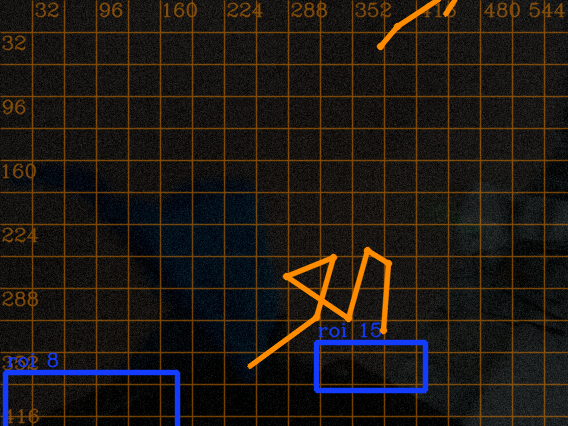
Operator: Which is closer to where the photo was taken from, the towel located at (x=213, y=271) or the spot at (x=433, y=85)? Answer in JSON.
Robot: {"estimate": "towel located at (x=213, y=271)"}
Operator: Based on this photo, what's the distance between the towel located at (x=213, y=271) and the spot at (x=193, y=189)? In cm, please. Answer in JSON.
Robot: {"estimate_cm": 4.1}
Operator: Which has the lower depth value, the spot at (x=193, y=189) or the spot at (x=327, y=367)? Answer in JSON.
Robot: {"estimate": "spot at (x=327, y=367)"}
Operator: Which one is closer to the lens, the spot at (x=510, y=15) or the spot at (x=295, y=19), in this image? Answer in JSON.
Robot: {"estimate": "spot at (x=295, y=19)"}
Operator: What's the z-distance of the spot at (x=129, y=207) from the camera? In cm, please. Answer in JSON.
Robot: {"estimate_cm": 12.4}
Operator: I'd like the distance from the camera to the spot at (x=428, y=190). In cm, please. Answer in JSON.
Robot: {"estimate_cm": 82.6}
